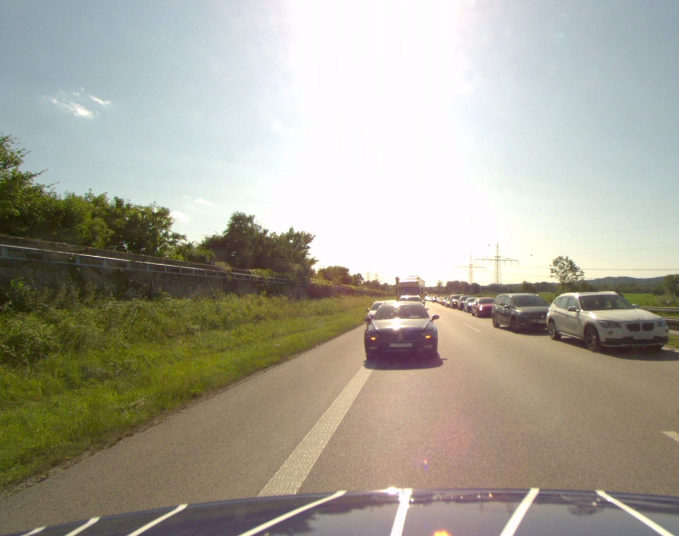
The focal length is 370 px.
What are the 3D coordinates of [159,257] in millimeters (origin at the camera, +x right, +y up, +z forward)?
(-6565, 306, 15909)

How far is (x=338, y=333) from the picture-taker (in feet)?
57.7

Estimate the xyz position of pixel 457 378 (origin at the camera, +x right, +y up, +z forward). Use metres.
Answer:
(2.39, -2.21, 7.04)

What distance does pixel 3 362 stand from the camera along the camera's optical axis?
7.66m

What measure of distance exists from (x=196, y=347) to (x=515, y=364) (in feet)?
30.0

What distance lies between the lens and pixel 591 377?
20.7 ft

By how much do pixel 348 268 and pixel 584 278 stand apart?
134ft

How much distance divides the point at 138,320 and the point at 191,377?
356 centimetres

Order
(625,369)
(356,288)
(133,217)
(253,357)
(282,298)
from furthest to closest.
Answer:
(356,288) > (282,298) > (133,217) > (253,357) > (625,369)

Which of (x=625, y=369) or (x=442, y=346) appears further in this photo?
(x=442, y=346)

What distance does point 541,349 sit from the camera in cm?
992

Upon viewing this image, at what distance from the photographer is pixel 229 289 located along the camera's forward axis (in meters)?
18.9

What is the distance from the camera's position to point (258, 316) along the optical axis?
18044 mm

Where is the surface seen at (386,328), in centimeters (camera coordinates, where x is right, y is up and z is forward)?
(122, -151, 915)

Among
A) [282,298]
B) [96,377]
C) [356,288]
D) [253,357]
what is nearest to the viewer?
[96,377]

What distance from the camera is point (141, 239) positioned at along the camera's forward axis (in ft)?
50.9

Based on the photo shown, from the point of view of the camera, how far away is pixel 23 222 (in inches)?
427

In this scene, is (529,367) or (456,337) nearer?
(529,367)

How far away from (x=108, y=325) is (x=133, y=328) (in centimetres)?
87

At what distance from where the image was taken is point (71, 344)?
9045mm

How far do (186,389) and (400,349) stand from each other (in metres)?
4.29

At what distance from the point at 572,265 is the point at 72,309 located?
66933 millimetres

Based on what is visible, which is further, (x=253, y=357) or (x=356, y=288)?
(x=356, y=288)
